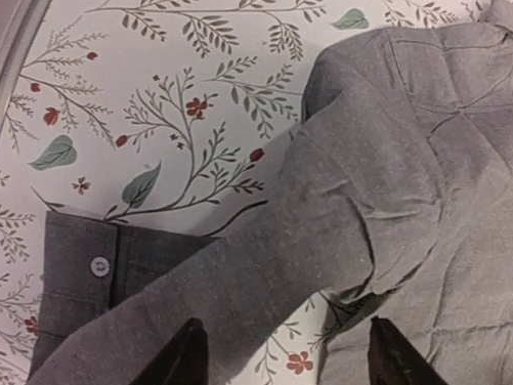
Q1. Which vertical edge of the picture, left or right, is furthest from the button at pixel (100, 267)?
A1. Right

Q2. In the camera's view, which way, left or right, should the button at pixel (100, 267) be pushed to move it toward the gripper?
A2. Right

Q3. Should a rope on the grey cloth at pixel (446, 183) be pulled leftwards to centre it in the frame?
A3. Yes

